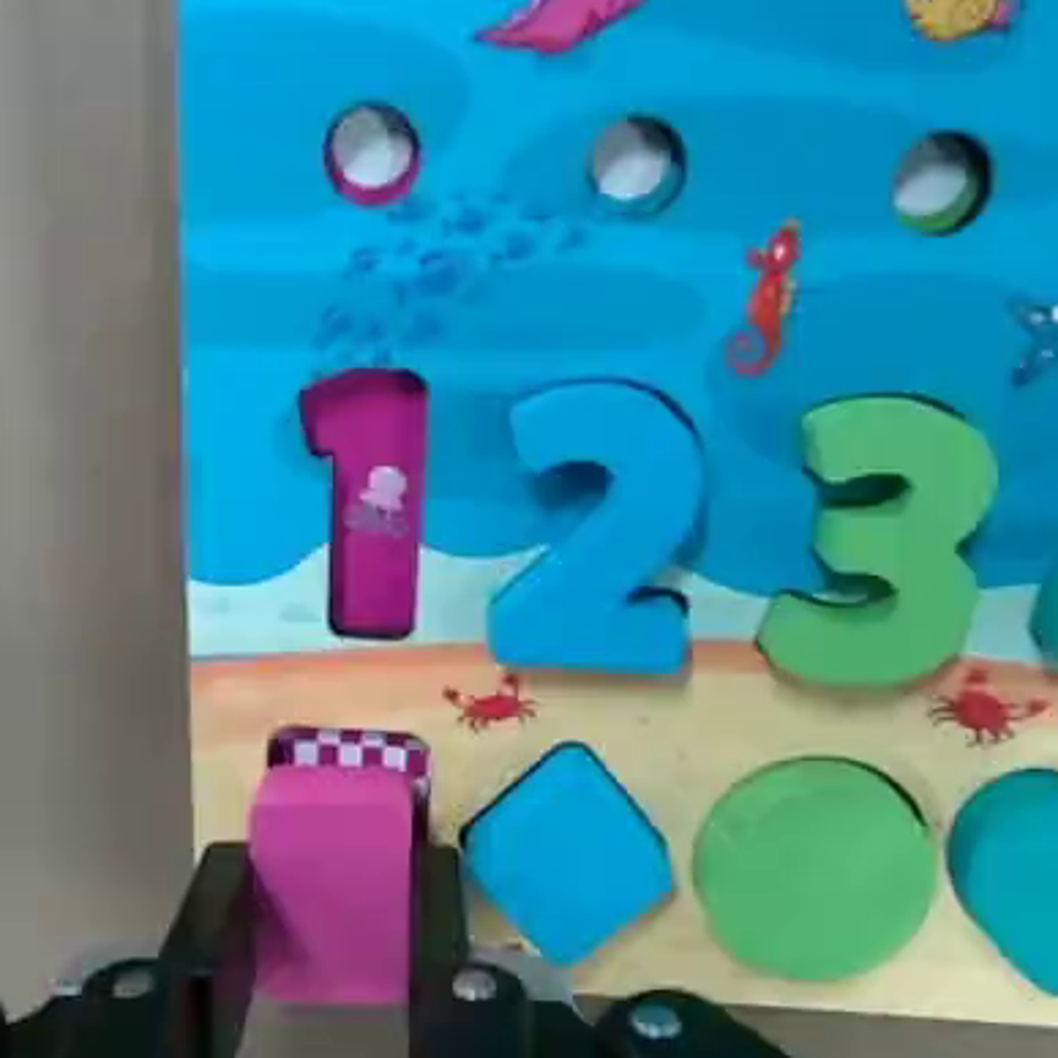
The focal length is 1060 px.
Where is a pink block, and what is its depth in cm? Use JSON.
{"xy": [328, 830], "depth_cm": 14.3}
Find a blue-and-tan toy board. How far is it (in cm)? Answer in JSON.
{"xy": [723, 290], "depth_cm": 12.9}
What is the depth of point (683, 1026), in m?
0.099
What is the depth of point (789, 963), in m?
0.153
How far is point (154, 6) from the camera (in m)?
0.129
